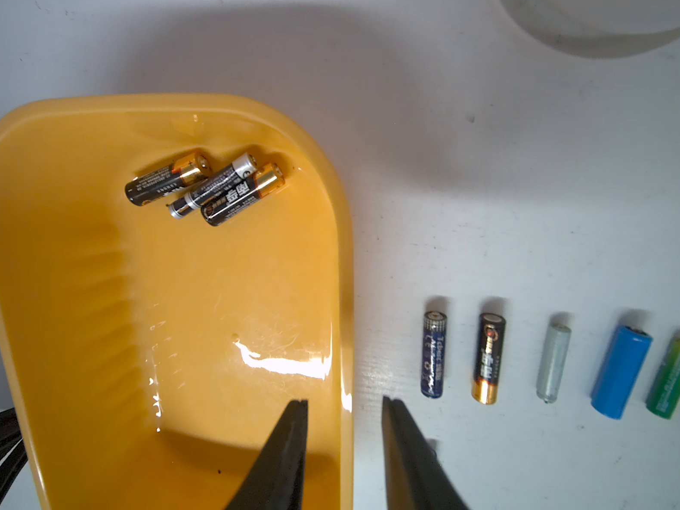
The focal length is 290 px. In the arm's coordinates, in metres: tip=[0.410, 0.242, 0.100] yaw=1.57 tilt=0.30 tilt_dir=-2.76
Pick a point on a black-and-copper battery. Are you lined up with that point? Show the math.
Black-and-copper battery: at (491, 322)
Where the gripper would land: (348, 371)
Gap right in the picture ~ 0.076 m
Gap up in the picture ~ 0.001 m
Picture right, in the arm's axes = (cos(yaw), sin(yaw)) = (cos(1.57), sin(1.57)) = (0.001, 1.000)
Picture up, in the arm's axes = (-sin(yaw), cos(yaw)) = (-1.000, 0.001)
Move = gap right * picture right + gap up * picture up = 0.076 * (0.001, 1.000) + 0.001 * (-1.000, 0.001) = (-0.001, 0.076) m
New position = tip + move = (0.410, 0.242) + (-0.001, 0.076) = (0.409, 0.318) m
Distance to move = sqrt((-0.001)**2 + 0.076**2) = 0.076 m
Lined up (within 0.02 m)? 0.076 >= 0.02, so no
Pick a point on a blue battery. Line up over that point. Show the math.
Blue battery: at (632, 342)
Where the gripper would land: (348, 371)
Gap right in the picture ~ 0.149 m
Gap up in the picture ~ -0.006 m (as if seen from straight overhead; perspective puts the point's pixel above the landing spot)
Picture right, in the arm's axes = (cos(yaw), sin(yaw)) = (cos(1.57), sin(1.57)) = (0.001, 1.000)
Picture up, in the arm's axes = (-sin(yaw), cos(yaw)) = (-1.000, 0.001)
Move = gap right * picture right + gap up * picture up = 0.149 * (0.001, 1.000) + (-0.006) * (-1.000, 0.001) = (0.006, 0.149) m
New position = tip + move = (0.410, 0.242) + (0.006, 0.149) = (0.416, 0.391) m
Distance to move = sqrt(0.006**2 + 0.149**2) = 0.149 m
Lined up to begin with (within 0.02 m)? 0.149 >= 0.02, so no
